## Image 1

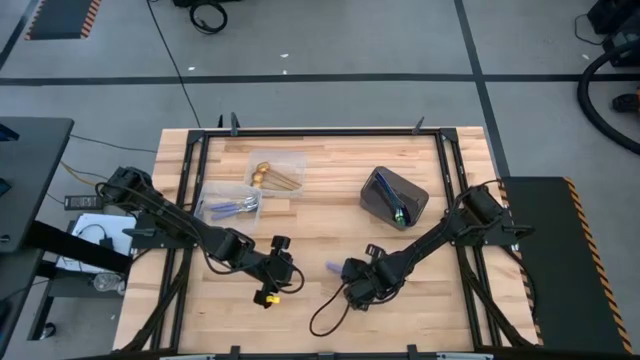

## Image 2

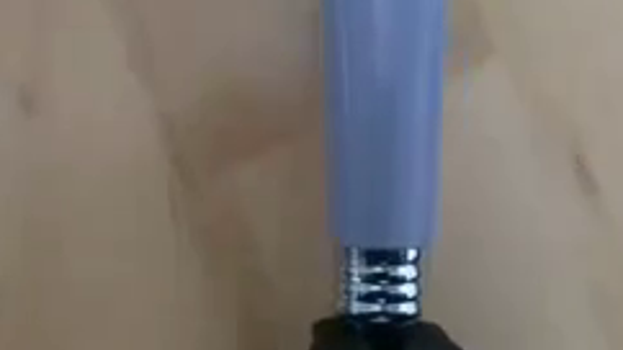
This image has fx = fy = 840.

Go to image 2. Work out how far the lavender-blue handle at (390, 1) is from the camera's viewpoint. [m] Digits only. 0.104
